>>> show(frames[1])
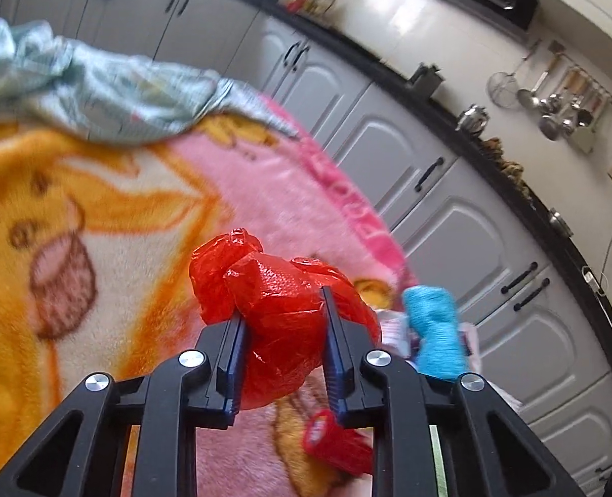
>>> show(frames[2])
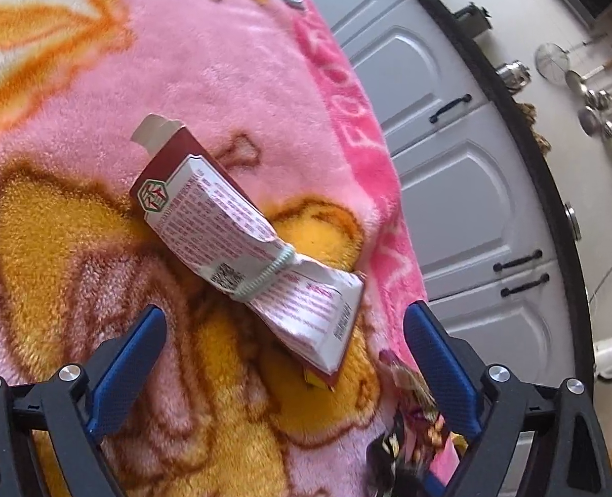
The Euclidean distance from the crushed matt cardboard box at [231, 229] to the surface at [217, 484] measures 11.0 cm.
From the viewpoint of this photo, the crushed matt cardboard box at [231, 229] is 11.6 cm away.
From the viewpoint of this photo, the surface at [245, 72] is 19.2 cm away.
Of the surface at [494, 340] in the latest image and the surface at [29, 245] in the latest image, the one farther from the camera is the surface at [494, 340] in the latest image.
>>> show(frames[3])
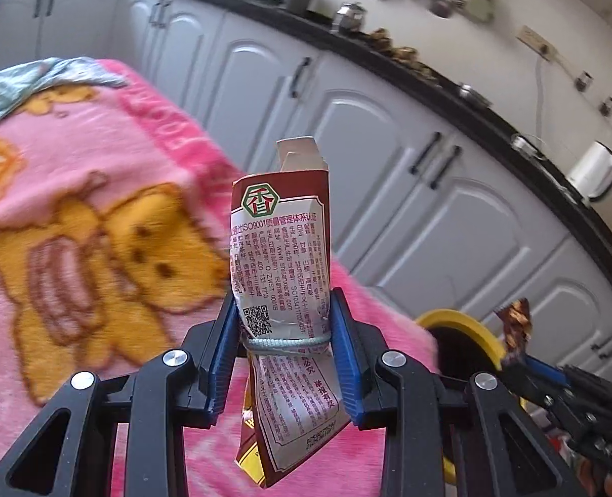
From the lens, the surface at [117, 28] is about 107.6 cm away.
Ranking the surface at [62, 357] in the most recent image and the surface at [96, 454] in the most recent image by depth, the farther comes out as the surface at [62, 357] in the most recent image.
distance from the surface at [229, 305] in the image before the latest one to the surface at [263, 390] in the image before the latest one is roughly 4.3 cm
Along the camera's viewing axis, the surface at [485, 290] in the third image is 74.8 cm out.
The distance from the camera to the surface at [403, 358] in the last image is 8.2 cm.
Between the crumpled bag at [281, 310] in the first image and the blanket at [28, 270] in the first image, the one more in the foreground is the crumpled bag.
